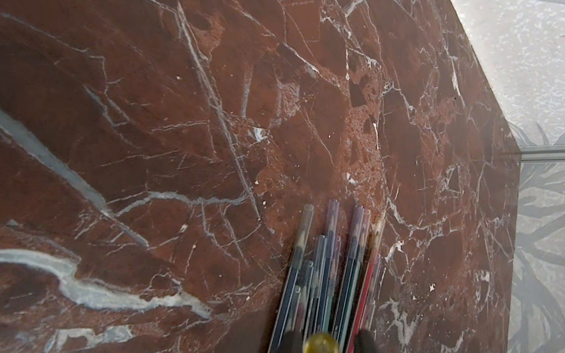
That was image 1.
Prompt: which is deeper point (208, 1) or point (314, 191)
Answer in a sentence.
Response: Looking at point (208, 1) and point (314, 191), the one further back is point (314, 191).

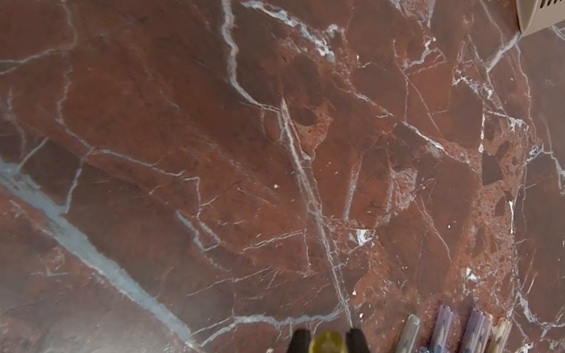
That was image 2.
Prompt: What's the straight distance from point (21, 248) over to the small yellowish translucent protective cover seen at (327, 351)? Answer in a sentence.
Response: The distance of point (21, 248) from the small yellowish translucent protective cover seen at (327, 351) is about 12.5 cm.

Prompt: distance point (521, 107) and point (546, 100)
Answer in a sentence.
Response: The real-world distance between point (521, 107) and point (546, 100) is approximately 3.7 cm.

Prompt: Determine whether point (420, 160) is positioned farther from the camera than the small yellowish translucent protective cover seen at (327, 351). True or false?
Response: True

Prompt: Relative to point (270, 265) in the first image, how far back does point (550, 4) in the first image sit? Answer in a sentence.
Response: Point (550, 4) in the first image is farther from the camera than point (270, 265) in the first image by 21.6 cm.

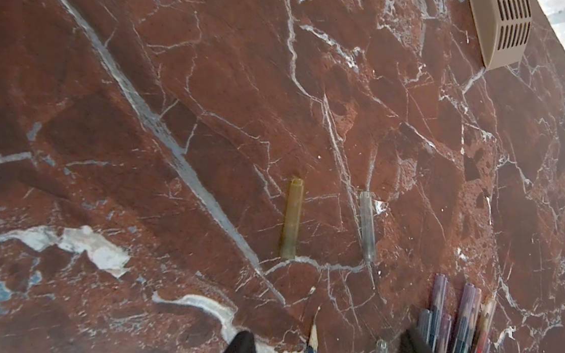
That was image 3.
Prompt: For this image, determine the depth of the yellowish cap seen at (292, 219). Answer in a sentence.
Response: The yellowish cap seen at (292, 219) sits 21.8 cm from the camera.

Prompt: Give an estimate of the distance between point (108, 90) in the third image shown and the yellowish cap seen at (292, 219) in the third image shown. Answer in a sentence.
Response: A string stretched from point (108, 90) in the third image shown to the yellowish cap seen at (292, 219) in the third image shown would measure 12.0 cm.

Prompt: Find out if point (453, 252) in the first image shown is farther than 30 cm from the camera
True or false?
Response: True

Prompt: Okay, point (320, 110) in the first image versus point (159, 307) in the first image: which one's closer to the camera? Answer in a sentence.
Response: Checking point (320, 110) in the first image against point (159, 307) in the first image, the one with less depth is point (159, 307) in the first image.

